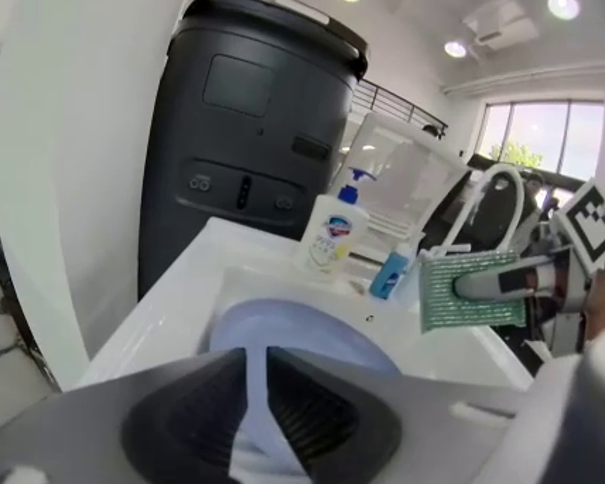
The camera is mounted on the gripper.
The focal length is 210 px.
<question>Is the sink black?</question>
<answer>No, the sink is white.</answer>
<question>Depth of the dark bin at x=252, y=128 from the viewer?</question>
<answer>Looks like 467 millimetres.</answer>
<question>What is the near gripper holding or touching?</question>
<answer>It is gripping a rounded lavender-blue dish between its dark jaws.</answer>
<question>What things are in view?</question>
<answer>A white sink, a pump bottle, a small blue bottle, a green scrubber, a rounded lavender dish, a faucet and a large black container are in view.</answer>
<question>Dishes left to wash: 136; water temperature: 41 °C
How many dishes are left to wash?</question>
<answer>136 dishes</answer>
